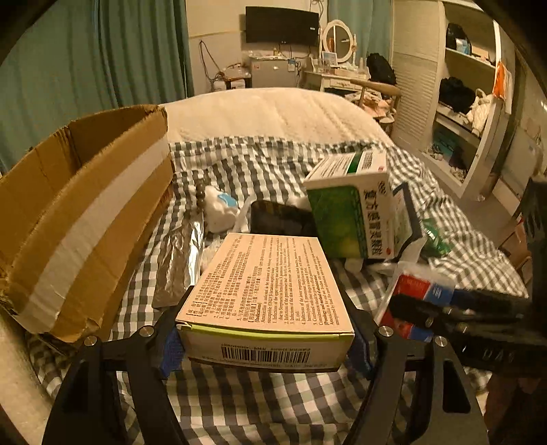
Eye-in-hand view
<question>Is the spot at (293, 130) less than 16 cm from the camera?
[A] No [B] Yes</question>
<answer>[A]</answer>
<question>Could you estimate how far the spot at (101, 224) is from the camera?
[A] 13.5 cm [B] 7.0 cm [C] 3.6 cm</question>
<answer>[A]</answer>
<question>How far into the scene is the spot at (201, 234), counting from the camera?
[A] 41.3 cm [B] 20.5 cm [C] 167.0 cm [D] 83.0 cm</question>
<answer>[B]</answer>
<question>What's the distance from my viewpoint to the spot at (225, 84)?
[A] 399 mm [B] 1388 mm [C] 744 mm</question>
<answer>[B]</answer>
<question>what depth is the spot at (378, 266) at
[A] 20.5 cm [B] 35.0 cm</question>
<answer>[A]</answer>
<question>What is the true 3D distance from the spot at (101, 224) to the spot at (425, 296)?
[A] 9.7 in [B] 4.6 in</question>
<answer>[A]</answer>
